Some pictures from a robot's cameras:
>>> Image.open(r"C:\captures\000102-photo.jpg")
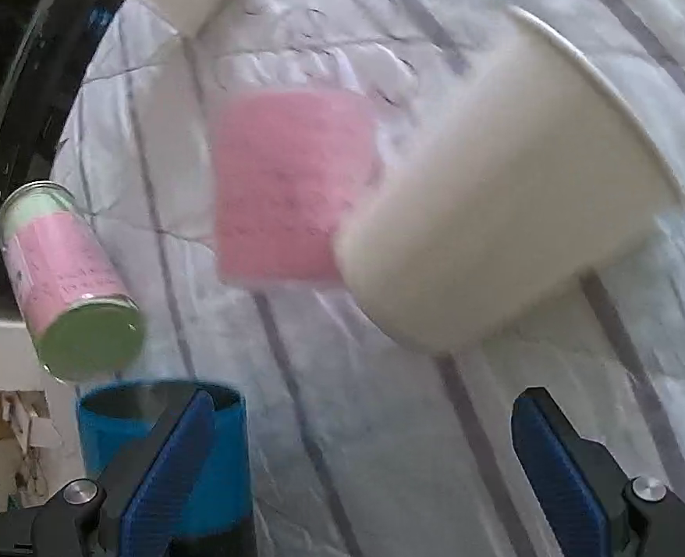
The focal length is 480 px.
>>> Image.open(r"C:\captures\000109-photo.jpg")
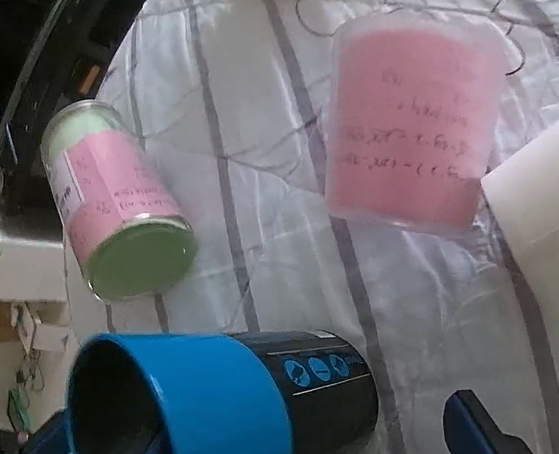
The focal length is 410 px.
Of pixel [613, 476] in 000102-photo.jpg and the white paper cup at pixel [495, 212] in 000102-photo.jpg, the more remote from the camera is the white paper cup at pixel [495, 212] in 000102-photo.jpg.
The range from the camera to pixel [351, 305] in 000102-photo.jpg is seven inches.
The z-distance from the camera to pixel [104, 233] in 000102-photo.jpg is twelve inches.
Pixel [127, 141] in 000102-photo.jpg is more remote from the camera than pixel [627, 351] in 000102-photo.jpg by six inches.
